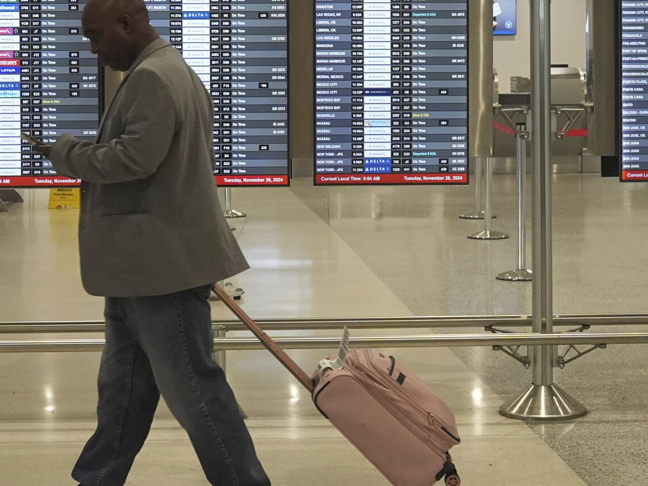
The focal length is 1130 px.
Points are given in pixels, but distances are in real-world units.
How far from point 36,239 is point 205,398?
6.98m

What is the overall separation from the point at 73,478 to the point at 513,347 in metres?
2.37

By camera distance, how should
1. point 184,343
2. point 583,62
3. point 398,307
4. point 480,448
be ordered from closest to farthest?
point 184,343 < point 480,448 < point 398,307 < point 583,62

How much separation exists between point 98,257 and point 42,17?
5.90 feet

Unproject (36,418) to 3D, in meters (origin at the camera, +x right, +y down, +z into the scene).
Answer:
(-1.16, 0.71, 4.55)

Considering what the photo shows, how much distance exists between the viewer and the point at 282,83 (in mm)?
4679

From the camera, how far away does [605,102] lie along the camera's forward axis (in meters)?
4.75

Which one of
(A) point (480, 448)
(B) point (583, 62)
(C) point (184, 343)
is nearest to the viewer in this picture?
(C) point (184, 343)

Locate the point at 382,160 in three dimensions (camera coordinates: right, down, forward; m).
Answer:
(0.24, -0.35, 4.74)

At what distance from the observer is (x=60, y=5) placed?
4580mm

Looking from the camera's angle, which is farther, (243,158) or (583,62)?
(583,62)

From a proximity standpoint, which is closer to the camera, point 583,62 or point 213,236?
point 213,236

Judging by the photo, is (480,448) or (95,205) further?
(480,448)

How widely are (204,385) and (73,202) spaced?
368 inches

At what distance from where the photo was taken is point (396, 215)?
37.3 ft

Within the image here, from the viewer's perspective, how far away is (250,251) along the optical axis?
8.96 metres

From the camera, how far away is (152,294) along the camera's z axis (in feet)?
10.2

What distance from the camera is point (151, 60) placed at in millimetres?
3140

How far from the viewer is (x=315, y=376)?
3598 millimetres

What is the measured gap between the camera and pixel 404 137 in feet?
15.5

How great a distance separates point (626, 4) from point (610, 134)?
0.54 m

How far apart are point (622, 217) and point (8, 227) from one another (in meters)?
5.91

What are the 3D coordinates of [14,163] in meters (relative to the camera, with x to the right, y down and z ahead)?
(-1.27, -0.33, 4.61)
